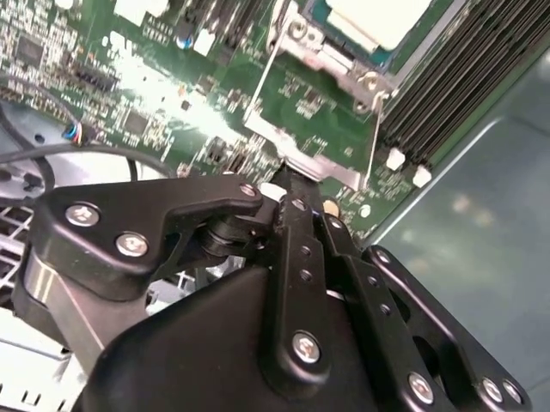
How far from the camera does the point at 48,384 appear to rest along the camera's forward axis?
0.176 meters

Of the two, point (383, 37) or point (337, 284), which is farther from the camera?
point (383, 37)

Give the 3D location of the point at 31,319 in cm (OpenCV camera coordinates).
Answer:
(-5.5, 2.6, 7.7)

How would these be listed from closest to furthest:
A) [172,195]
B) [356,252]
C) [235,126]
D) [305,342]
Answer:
[305,342]
[172,195]
[356,252]
[235,126]

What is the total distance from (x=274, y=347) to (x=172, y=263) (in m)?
0.046

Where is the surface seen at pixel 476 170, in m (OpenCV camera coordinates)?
(0.108, -0.018, 0.180)

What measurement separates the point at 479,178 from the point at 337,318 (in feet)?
0.448

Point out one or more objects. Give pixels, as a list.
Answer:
- cpu cover [331, 172]

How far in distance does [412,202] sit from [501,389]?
14.1 centimetres

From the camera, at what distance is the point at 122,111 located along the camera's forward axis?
0.184m

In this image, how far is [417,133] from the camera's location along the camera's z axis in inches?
7.51

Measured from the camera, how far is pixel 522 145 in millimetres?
162

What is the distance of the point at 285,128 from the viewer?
0.628 ft

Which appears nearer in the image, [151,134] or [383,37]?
[383,37]

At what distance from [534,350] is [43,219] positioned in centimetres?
16.5

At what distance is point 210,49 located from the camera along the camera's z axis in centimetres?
15.3

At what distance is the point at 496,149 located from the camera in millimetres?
175

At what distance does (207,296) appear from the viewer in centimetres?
7.2
